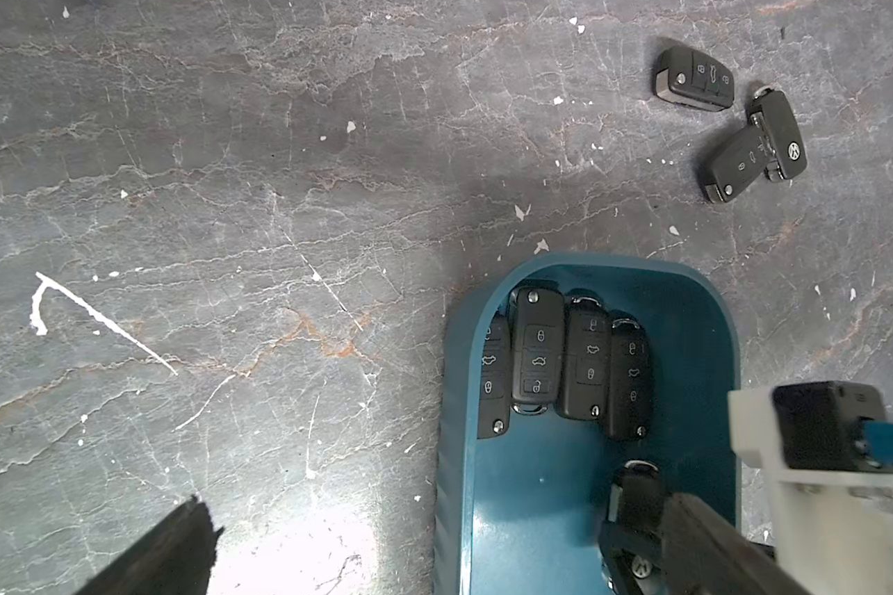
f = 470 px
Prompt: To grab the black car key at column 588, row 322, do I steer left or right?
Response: Right

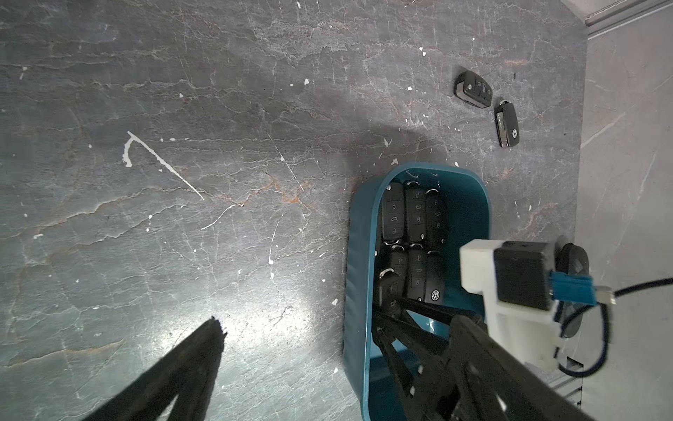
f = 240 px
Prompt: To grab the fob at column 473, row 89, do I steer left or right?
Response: Right

